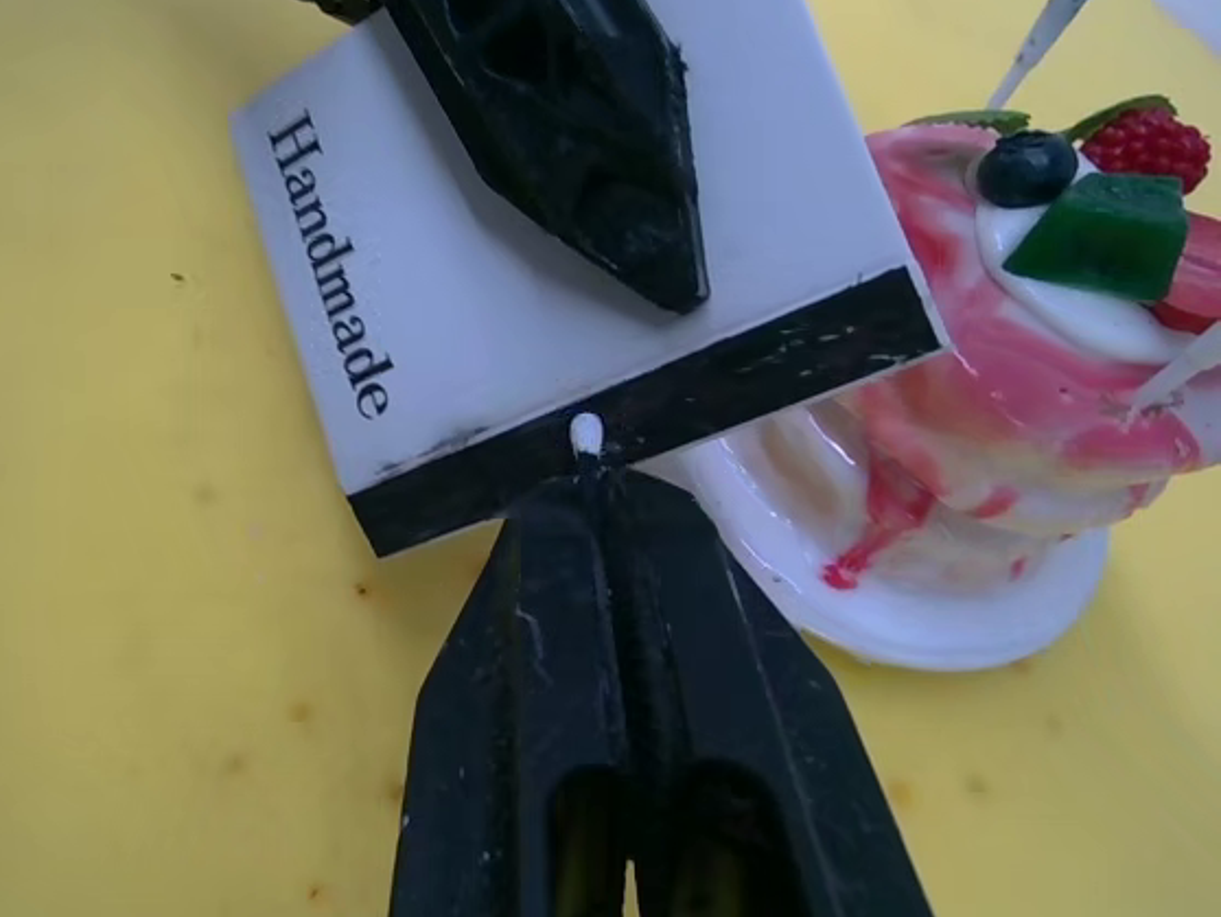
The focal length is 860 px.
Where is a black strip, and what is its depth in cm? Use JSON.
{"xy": [834, 342], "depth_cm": 10.6}
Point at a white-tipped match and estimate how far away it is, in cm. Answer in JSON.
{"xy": [587, 430], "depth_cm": 11.1}
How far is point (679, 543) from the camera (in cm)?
7.8
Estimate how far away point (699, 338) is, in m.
0.108
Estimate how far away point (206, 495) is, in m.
0.157
